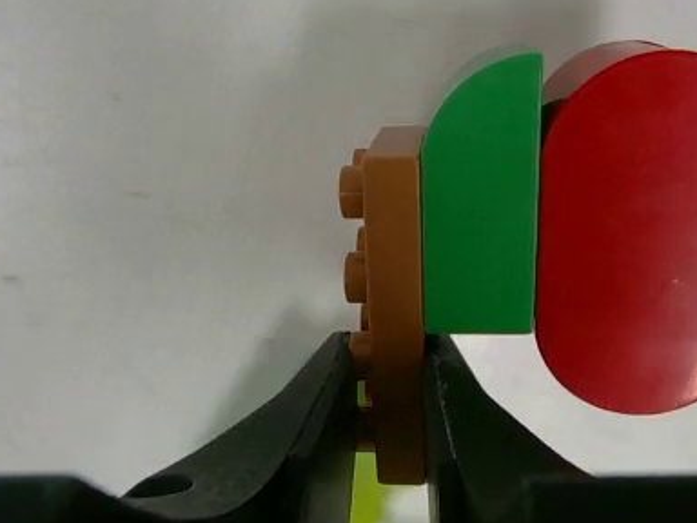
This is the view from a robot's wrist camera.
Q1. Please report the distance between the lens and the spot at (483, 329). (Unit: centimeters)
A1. 12.3 centimeters

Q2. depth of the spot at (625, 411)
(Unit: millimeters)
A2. 123 millimeters

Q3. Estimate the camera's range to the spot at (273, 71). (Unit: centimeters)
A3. 17.5 centimeters

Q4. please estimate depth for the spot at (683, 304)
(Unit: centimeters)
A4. 11.6 centimeters

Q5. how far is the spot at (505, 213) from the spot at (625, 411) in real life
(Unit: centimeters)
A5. 4.2 centimeters

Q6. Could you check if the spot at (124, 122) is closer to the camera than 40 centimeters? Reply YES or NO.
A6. YES

